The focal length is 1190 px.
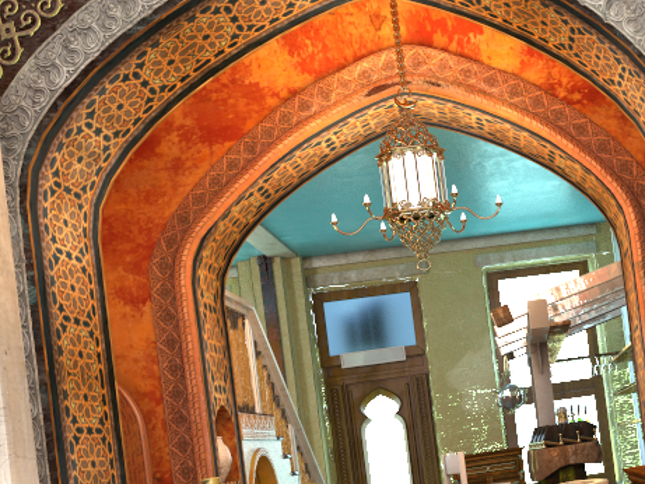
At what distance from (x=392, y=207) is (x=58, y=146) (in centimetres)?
242

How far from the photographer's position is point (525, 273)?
17.9 m

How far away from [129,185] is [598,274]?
160 inches

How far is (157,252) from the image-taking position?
10.5m

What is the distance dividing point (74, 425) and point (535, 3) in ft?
11.7

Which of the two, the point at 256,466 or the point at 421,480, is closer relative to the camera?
the point at 256,466

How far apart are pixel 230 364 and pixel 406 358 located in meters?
7.04

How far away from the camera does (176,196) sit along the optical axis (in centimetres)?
1055

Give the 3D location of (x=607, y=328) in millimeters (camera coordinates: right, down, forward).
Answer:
(4081, 1209, 17458)

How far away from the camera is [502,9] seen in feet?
25.5

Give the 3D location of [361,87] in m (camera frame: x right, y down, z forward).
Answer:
(0.31, -1.26, 10.37)

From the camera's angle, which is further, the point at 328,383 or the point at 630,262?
the point at 328,383

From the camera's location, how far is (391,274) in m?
18.0

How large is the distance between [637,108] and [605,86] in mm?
321

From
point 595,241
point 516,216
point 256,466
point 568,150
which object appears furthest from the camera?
point 595,241

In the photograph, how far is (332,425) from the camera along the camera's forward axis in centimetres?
1796

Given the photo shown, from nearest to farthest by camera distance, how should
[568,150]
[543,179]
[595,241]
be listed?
[568,150] < [543,179] < [595,241]

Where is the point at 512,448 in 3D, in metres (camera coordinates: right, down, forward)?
(2.58, 2.87, 16.78)

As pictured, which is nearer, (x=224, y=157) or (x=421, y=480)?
(x=224, y=157)

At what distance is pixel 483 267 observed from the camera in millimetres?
17900

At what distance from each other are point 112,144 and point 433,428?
1048cm

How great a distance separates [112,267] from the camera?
415 inches

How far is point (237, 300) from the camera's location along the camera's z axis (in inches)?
476
